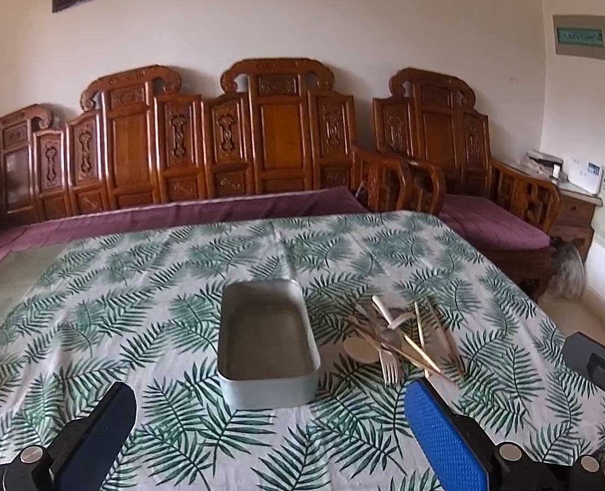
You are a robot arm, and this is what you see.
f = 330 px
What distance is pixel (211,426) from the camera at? Roughly 33.0 centimeters from the viewpoint.
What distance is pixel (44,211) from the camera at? Roughly 132.5 centimeters from the viewpoint.
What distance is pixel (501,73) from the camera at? Roughly 152.8 centimeters from the viewpoint.
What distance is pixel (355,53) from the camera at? Roughly 142.1 centimeters from the viewpoint.
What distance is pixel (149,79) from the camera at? Roughly 129.0 centimeters from the viewpoint.
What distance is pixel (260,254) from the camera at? Roughly 72.0 centimeters from the viewpoint.
